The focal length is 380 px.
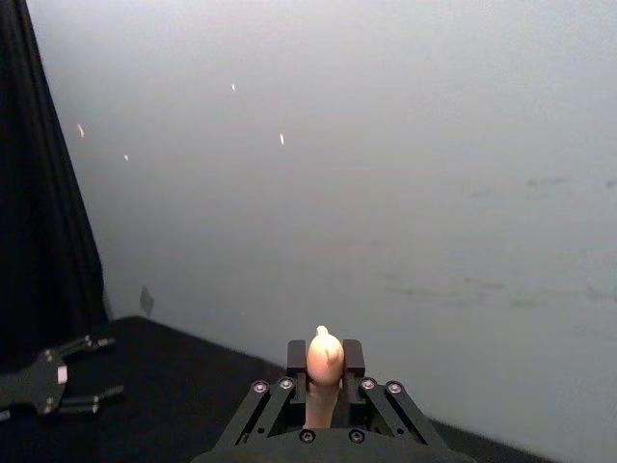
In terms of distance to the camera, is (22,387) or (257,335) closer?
(22,387)

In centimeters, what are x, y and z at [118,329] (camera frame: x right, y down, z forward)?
(-42.2, 21.9, 84.6)

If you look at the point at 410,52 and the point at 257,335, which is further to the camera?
the point at 257,335

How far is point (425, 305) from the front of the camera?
44.1cm

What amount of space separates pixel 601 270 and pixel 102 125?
87.8 centimetres

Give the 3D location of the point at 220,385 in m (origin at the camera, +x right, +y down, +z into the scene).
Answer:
(-0.133, 0.237, 0.583)

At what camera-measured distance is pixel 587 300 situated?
341 mm

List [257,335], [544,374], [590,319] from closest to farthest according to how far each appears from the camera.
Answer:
1. [590,319]
2. [544,374]
3. [257,335]

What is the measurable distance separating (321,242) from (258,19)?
303mm

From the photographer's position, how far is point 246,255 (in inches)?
24.17

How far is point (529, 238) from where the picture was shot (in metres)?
0.36

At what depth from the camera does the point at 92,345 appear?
44.8cm

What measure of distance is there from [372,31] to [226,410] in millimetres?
509

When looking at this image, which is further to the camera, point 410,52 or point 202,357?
point 202,357

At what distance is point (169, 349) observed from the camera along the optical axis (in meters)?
0.72

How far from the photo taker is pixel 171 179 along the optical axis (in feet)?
2.28

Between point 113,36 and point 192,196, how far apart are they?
1.136 feet

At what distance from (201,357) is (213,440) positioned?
0.22 metres

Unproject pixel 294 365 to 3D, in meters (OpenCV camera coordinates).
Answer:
(-0.004, 0.050, 0.144)

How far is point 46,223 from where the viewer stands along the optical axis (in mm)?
923

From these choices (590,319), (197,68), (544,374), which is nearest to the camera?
(590,319)

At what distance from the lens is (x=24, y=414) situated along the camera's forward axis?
1.249 feet

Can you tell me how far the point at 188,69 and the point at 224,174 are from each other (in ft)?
0.57
